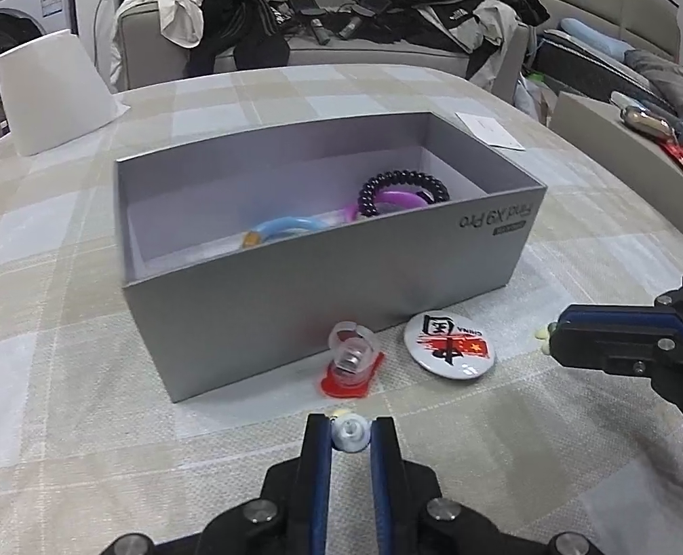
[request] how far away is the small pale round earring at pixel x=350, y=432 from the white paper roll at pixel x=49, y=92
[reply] ~42.3 centimeters
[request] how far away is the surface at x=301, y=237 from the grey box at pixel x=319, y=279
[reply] ~2.2 centimeters
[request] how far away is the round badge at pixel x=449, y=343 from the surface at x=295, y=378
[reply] ~6.7 centimeters
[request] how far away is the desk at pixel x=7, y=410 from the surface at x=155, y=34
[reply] ~107.8 centimeters
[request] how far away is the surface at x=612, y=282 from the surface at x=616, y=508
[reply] ~15.6 centimeters
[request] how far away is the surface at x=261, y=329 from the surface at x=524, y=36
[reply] ~156.3 centimeters
